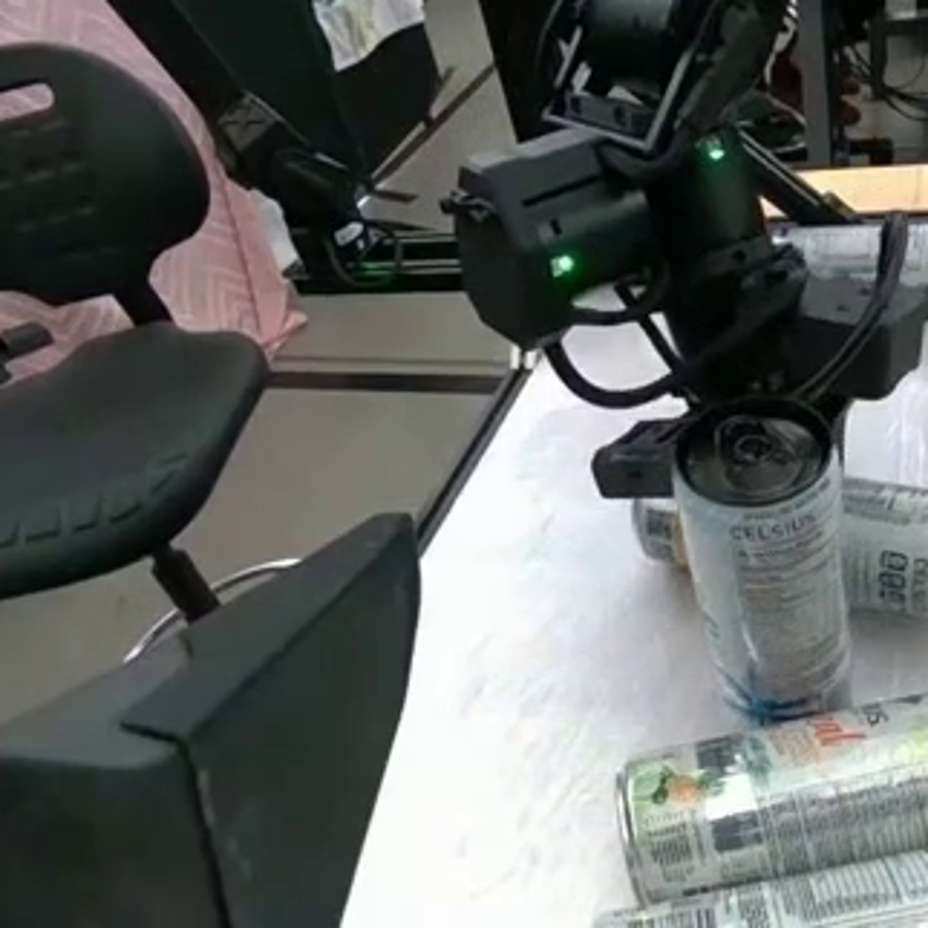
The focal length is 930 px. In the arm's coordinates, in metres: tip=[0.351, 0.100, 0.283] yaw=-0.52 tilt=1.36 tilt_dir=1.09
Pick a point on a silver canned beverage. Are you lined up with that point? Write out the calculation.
Silver canned beverage: pixel (759, 456)
Spot straight below the gripper: below the picture
Error right in the picture ≈ 0.018 m
Error up in the picture ≈ 0.173 m
Picture right, in the arm's axes = (cos(yaw), sin(yaw)) = (cos(-0.52), sin(-0.52)) = (0.868, -0.497)
Picture up, in the arm's axes = (-sin(yaw), cos(yaw)) = (0.497, 0.868)
Move = error right × picture right + error up × picture up = 0.018 × (0.868, -0.497) + 0.173 × (0.497, 0.868) = (0.102, 0.141) m
New position = tip + move = (0.351, 0.100) + (0.102, 0.141) = (0.453, 0.241) m
Length of the move = √(0.102² + 0.141²) = 0.174 m
Lined up (within 0.02 m)? 0.174 ≥ 0.02, so no
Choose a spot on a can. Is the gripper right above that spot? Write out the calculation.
Can: pixel (874, 782)
Spot straight below the gripper: below the picture
Error right in the picture ≈ 0.038 m
Error up in the picture ≈ 0.115 m
Picture right, in the arm's axes = (cos(yaw), sin(yaw)) = (cos(-0.52), sin(-0.52)) = (0.868, -0.497)
Picture up, in the arm's axes = (-sin(yaw), cos(yaw)) = (0.497, 0.868)
Move = error right × picture right + error up × picture up = 0.038 × (0.868, -0.497) + 0.115 × (0.497, 0.868) = (0.090, 0.081) m
New position = tip + move = (0.351, 0.100) + (0.090, 0.081) = (0.441, 0.181) m
Length of the move = √(0.090² + 0.081²) = 0.121 m
Lined up (within 0.02 m)? 0.121 ≥ 0.02, so no
